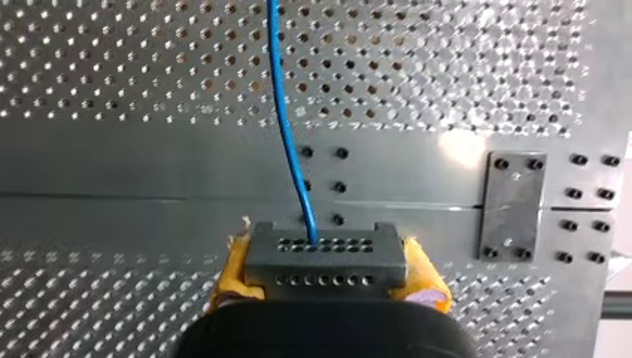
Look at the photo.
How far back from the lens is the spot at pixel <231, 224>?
About 403 mm.

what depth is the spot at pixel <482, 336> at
About 430 mm.

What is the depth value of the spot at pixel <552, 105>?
About 391 mm.

